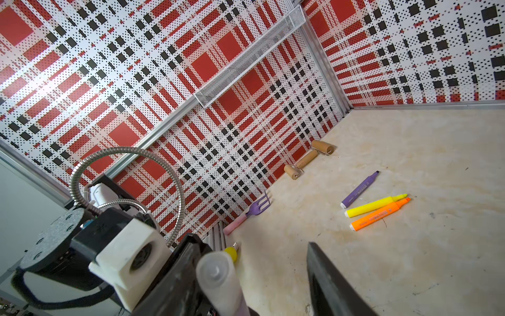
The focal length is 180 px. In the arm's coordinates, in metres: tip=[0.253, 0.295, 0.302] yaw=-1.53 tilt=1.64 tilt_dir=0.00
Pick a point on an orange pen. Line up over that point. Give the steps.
Orange pen: at (392, 207)
Going straight down, the gripper lands: below the image
Error right in the image ≈ 0.142 m
Error up in the image ≈ 0.224 m
Image right, in the arm's axes = (cos(yaw), sin(yaw)) = (cos(-1.53), sin(-1.53)) = (0.041, -0.999)
Image up, in the arm's axes = (-sin(yaw), cos(yaw)) = (0.999, 0.041)
Move = error right · image right + error up · image up = 0.142 · (0.041, -0.999) + 0.224 · (0.999, 0.041) = (0.230, -0.133) m
Goal = tip + move = (0.253, 0.295) + (0.230, -0.133) = (0.483, 0.162) m
Distance to move = √(0.230² + (-0.133)²) = 0.266 m
Lined up already (within 0.02 m)? 0.266 ≥ 0.02, so no
